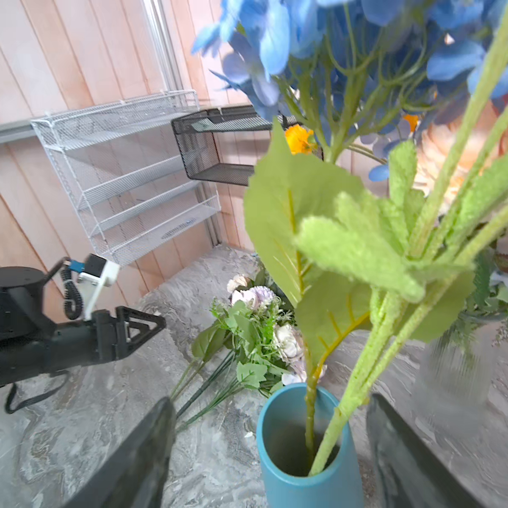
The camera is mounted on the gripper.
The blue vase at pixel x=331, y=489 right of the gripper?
yes
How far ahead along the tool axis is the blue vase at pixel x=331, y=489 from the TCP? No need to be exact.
4 centimeters
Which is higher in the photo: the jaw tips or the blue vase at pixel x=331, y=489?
the jaw tips
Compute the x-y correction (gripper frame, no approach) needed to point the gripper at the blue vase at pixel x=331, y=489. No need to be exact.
right by 4 centimeters, down by 13 centimeters
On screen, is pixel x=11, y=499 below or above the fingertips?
below
